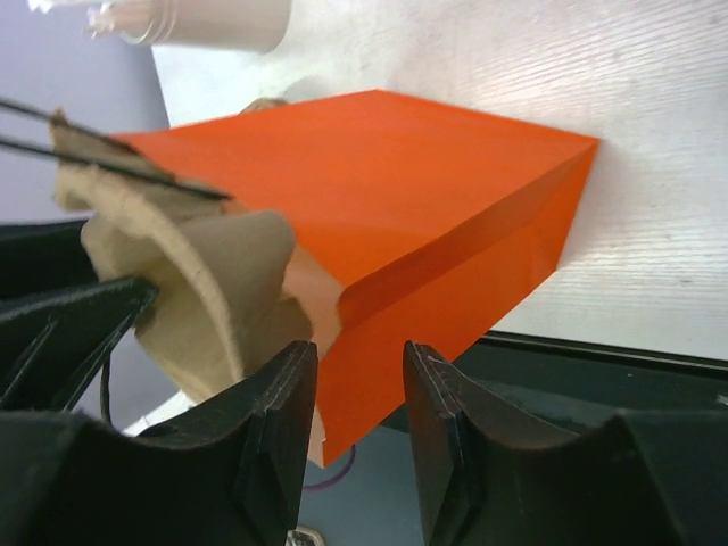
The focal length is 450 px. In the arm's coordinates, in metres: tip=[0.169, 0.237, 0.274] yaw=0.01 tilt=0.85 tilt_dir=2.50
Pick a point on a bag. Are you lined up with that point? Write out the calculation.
Bag: at (428, 209)
Spot straight below the gripper: (593, 195)
Error right in the image ≈ -0.023 m
Error up in the image ≈ 0.021 m, after correcting for the viewing angle (in raw pixels, the point is below the landing spot)
Image right, in the arm's axes = (cos(yaw), sin(yaw)) = (cos(0.01), sin(0.01)) = (1.000, 0.010)
Image up, in the arm's axes = (-sin(yaw), cos(yaw)) = (-0.010, 1.000)
Move = error right · image right + error up · image up = -0.023 · (1.000, 0.010) + 0.021 · (-0.010, 1.000) = (-0.023, 0.021) m
Target = tip + move = (0.169, 0.237) + (-0.023, 0.021) = (0.146, 0.258) m
Length of the move = √((-0.023)² + 0.021²) = 0.031 m
Lined up (within 0.02 m)? 0.031 ≥ 0.02, so no
